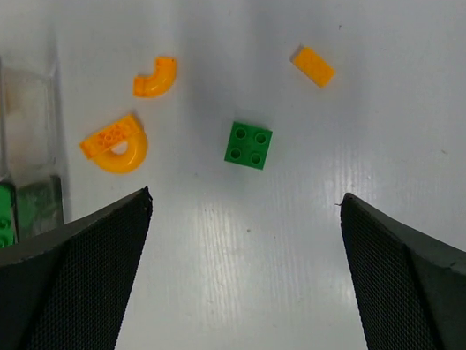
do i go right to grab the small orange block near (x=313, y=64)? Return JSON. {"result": true}
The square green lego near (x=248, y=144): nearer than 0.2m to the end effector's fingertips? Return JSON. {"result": true}
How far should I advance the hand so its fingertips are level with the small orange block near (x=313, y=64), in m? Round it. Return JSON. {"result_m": 0.15}
